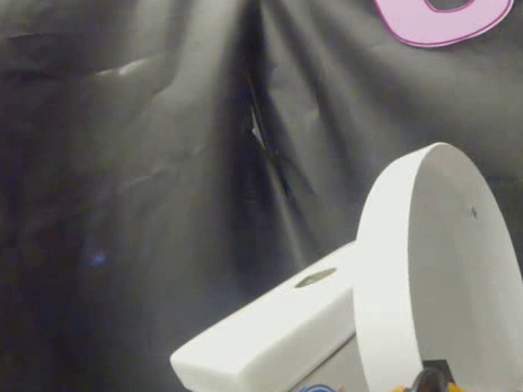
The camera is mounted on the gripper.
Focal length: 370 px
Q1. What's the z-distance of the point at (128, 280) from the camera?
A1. ~518 mm

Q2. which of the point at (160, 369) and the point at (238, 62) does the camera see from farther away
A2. the point at (238, 62)

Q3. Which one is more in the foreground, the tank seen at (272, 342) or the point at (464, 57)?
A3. the tank seen at (272, 342)

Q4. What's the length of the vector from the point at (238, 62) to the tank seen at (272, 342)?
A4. ~621 mm

